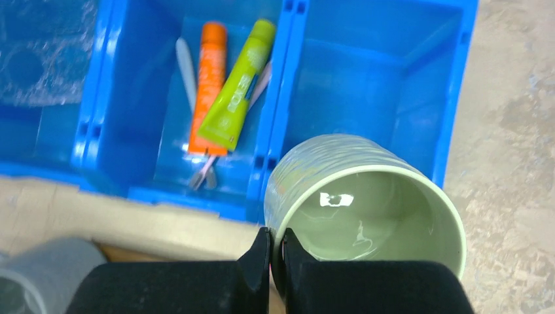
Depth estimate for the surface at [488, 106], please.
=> 348mm
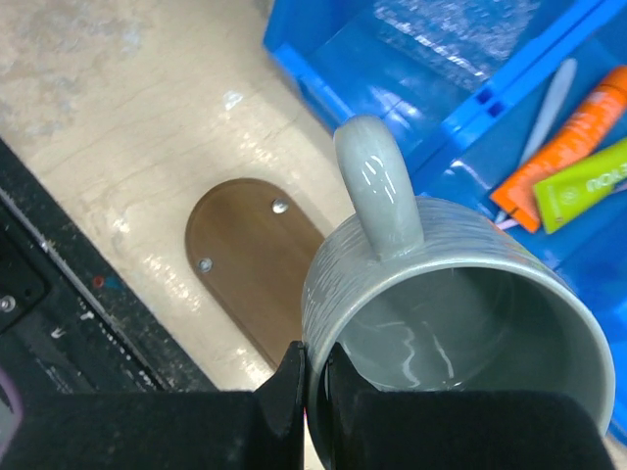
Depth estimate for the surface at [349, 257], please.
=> 142mm
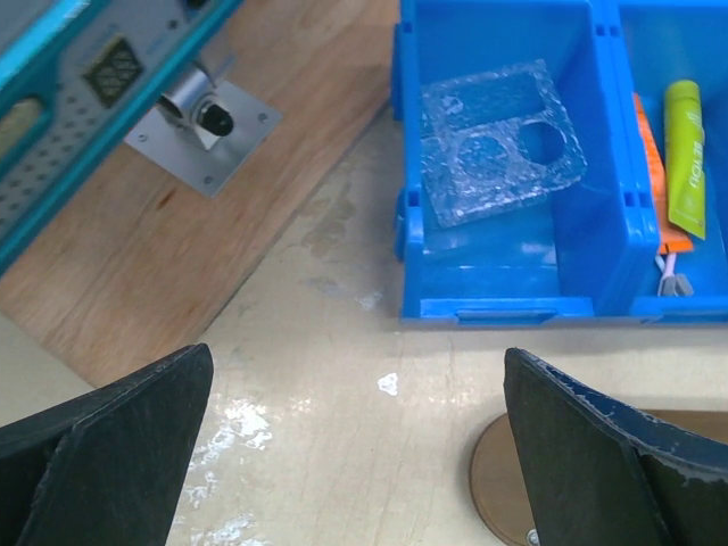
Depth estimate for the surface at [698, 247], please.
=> 419mm
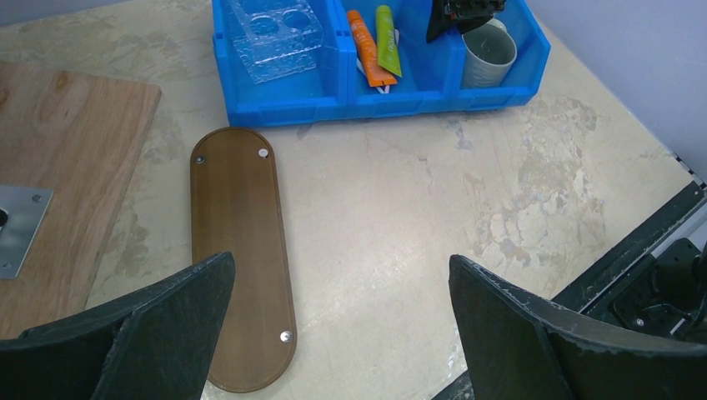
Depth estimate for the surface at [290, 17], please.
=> 487mm
